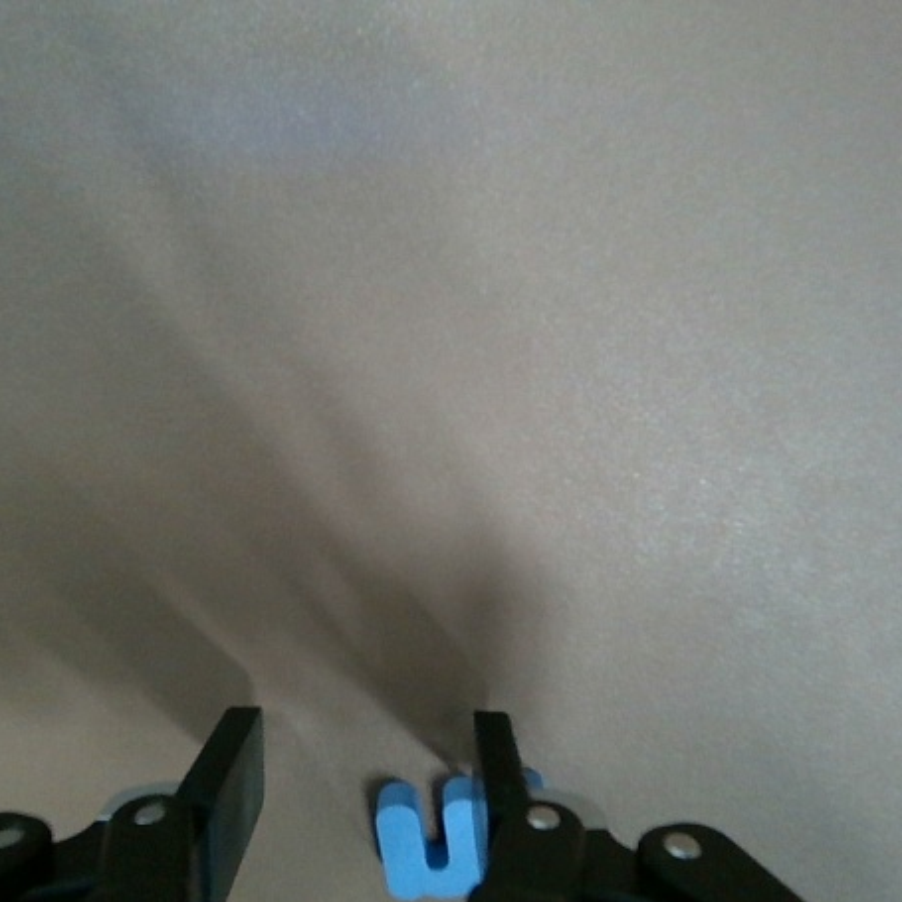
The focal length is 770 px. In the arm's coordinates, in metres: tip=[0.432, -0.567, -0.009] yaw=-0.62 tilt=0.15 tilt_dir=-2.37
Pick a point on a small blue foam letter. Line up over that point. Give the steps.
Small blue foam letter: pixel (403, 857)
Spot straight below the gripper: (366, 773)
Error right in the image ~ 0.008 m
Error up in the image ~ -0.014 m
Image right, in the arm's axes = (cos(yaw), sin(yaw)) = (cos(-0.62), sin(-0.62)) = (0.814, -0.581)
Image up, in the arm's axes = (-sin(yaw), cos(yaw)) = (0.581, 0.814)
Move = error right * image right + error up * image up = 0.008 * (0.814, -0.581) + (-0.014) * (0.581, 0.814) = (-0.002, -0.016) m
New position = tip + move = (0.432, -0.567) + (-0.002, -0.016) = (0.430, -0.583) m
Distance to move = sqrt((-0.002)**2 + (-0.016)**2) = 0.016 m
Already lined up (within 0.02 m)? 0.016 < 0.02, so yes
